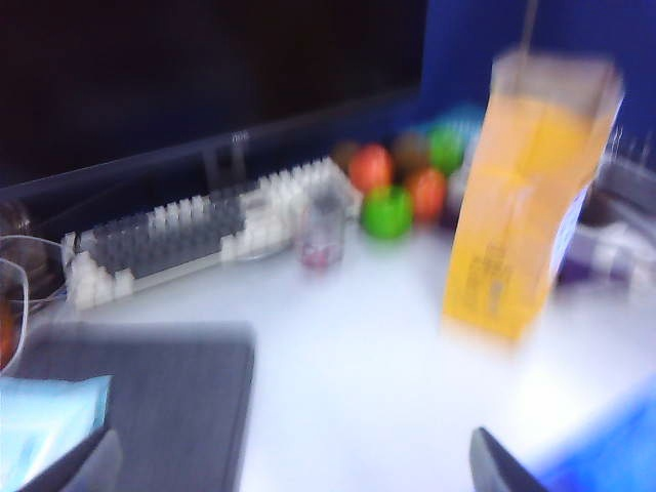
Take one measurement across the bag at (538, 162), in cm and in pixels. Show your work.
Real span ≈ 32.4 cm
Opposite edges: (498, 343), (562, 59)
Apparent span = √((562 - 498)² + (343 - 59)²) = 291 px
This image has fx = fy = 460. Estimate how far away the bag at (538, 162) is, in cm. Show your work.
Distance from the camera = focal length × real span / apparent span = 460 × 32.4 / 291 = 51.2 cm
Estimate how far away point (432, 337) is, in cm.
57.1
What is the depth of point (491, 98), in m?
0.421
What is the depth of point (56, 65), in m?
0.480
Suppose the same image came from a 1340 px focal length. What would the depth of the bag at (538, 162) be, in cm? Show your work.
Distance from the camera = focal length × real span / apparent span = 1340 × 32.4 / 291 = 149.2 cm
